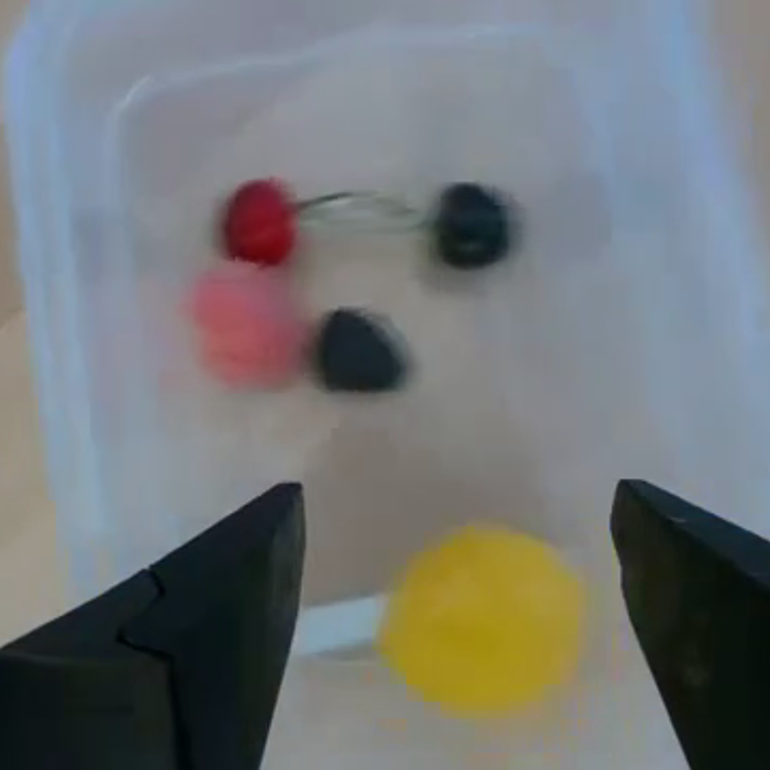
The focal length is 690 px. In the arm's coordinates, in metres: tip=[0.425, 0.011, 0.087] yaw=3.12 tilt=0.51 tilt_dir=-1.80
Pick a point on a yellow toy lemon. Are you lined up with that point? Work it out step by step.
Yellow toy lemon: at (484, 623)
Spot straight below the gripper: (375, 506)
Error right in the picture ≈ 0.026 m
Error up in the picture ≈ -0.029 m
Picture right, in the arm's axes = (cos(yaw), sin(yaw)) = (cos(3.12), sin(3.12)) = (-1.000, 0.022)
Picture up, in the arm's axes = (-sin(yaw), cos(yaw)) = (-0.022, -1.000)
Move = error right × picture right + error up × picture up = 0.026 × (-1.000, 0.022) + (-0.029) × (-0.022, -1.000) = (-0.025, 0.030) m
Target = tip + move = (0.425, 0.011) + (-0.025, 0.030) = (0.400, 0.041) m
Distance to move = √((-0.025)² + 0.030²) = 0.039 m
Lined up (within 0.02 m)? 0.039 ≥ 0.02, so no
